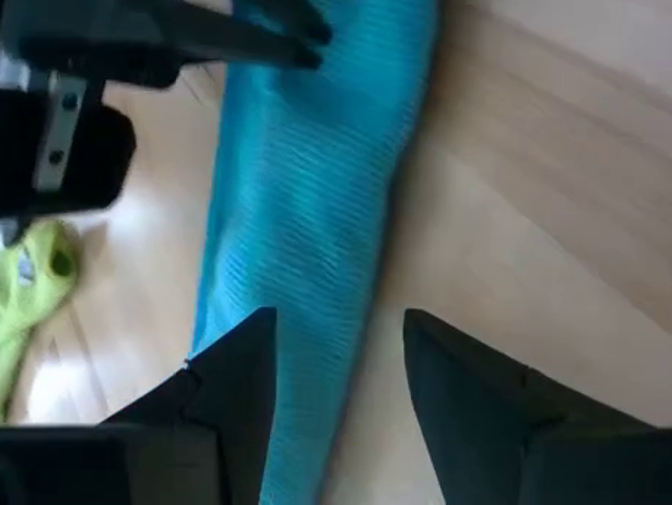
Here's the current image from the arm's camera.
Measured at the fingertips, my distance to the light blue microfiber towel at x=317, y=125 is 5 centimeters.
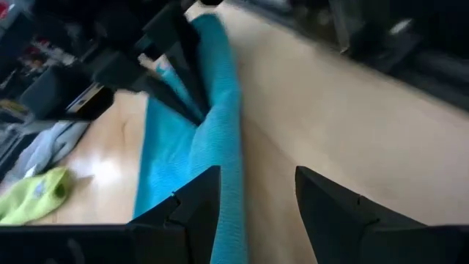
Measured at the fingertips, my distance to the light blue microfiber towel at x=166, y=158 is 11 centimeters.
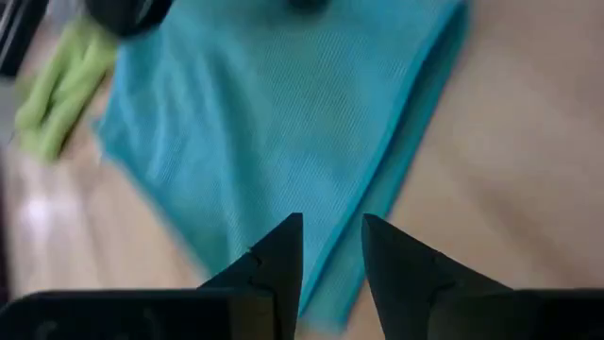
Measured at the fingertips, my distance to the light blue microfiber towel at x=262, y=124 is 11 centimeters.
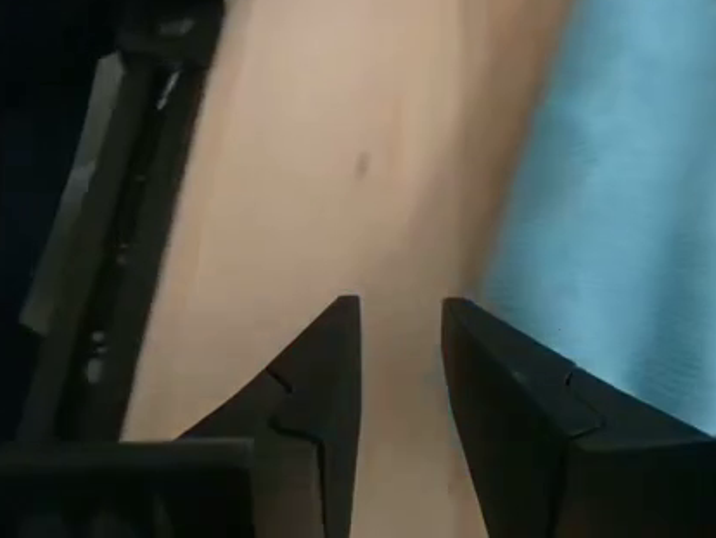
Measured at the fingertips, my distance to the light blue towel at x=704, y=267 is 8 centimeters.
